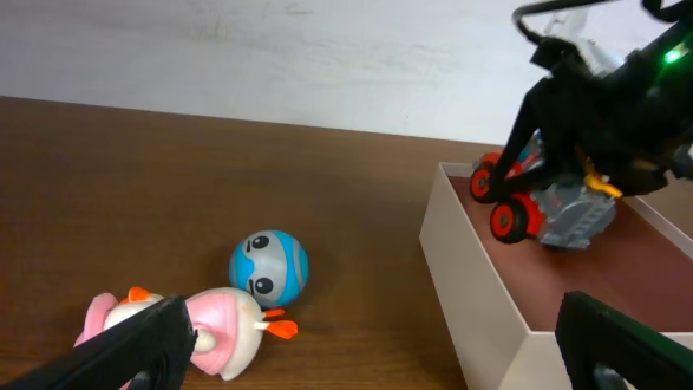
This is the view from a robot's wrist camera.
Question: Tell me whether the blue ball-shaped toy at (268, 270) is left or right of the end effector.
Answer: left

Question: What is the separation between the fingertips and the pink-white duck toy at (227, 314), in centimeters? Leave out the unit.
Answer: 17.3

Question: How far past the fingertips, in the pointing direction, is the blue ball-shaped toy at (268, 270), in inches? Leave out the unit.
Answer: 5.6

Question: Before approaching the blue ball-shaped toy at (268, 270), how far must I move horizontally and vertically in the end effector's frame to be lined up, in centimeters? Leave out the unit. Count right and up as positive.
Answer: (-7.7, -10.5)

